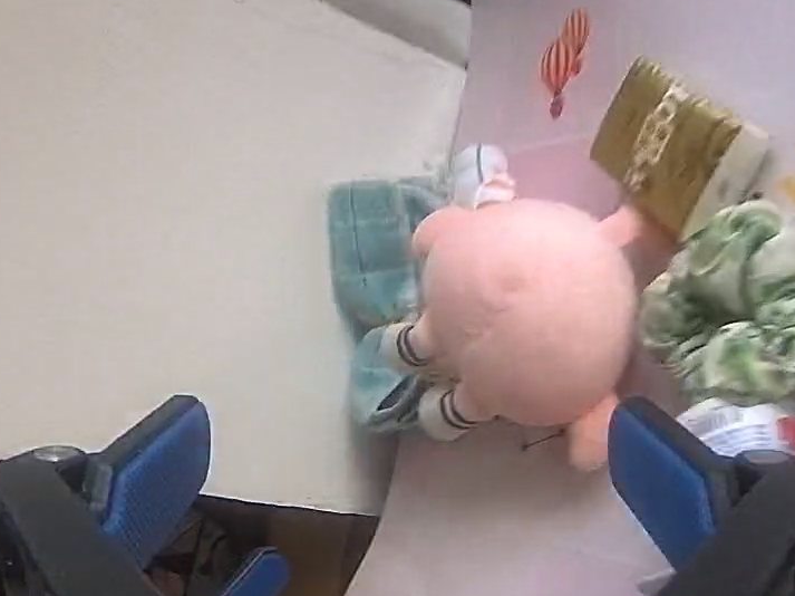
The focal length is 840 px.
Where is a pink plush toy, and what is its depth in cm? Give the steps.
Location: (526, 314)
Edge pixels: (500, 417), (538, 199)
Size in pixels = sqrt((538 - 500)^2 + (417 - 199)^2) = 221 px
Real size ≈ 9.4 cm
Distance from the camera = focal length * real size / size in pixels = 840 * 9.4 / 221 = 35.7 cm
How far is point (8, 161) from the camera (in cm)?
37.7
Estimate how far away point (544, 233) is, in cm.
33.9
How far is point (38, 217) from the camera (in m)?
0.385
